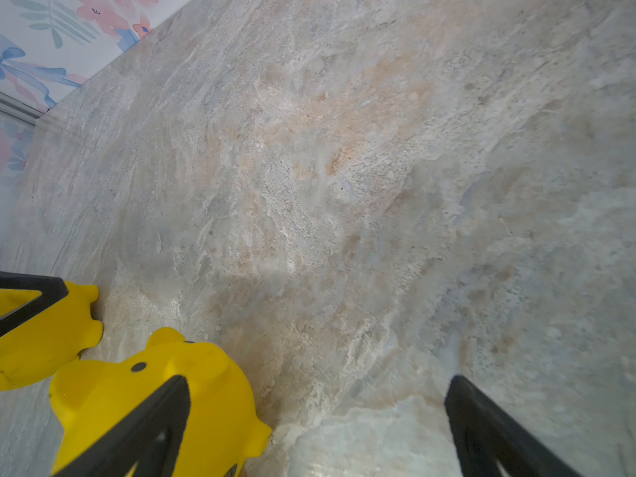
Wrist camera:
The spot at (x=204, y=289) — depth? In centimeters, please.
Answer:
about 25.2 centimeters
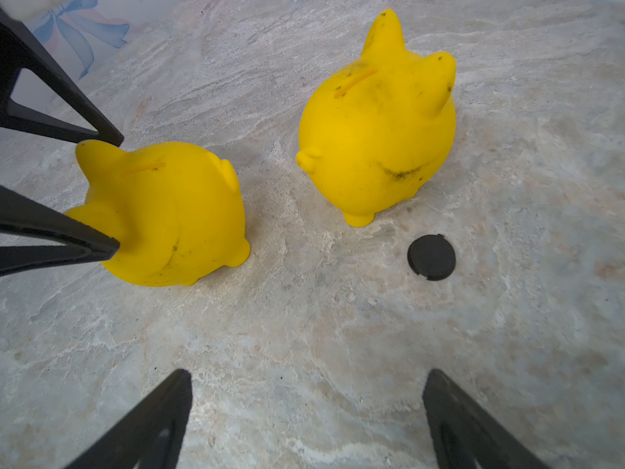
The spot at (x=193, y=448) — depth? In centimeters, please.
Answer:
about 18.9 centimeters
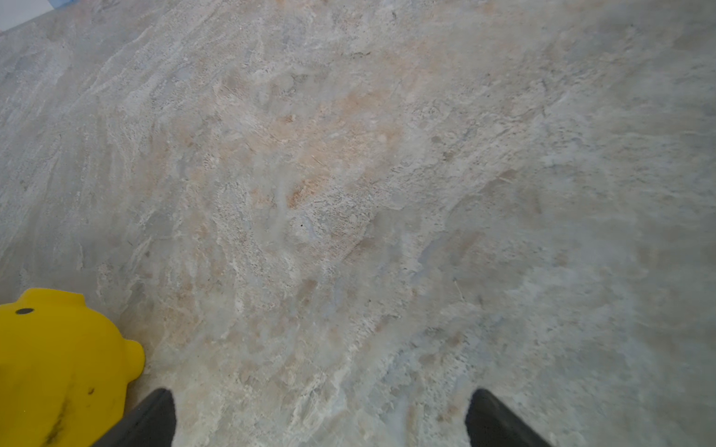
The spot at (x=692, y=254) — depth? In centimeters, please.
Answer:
about 16.9 centimeters
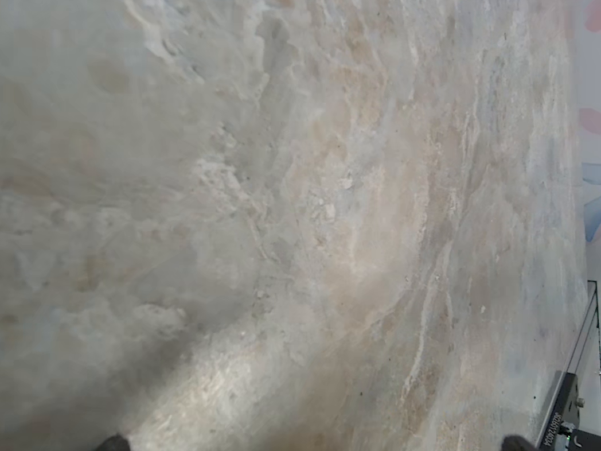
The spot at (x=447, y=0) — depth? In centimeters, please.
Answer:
about 22.2 centimeters
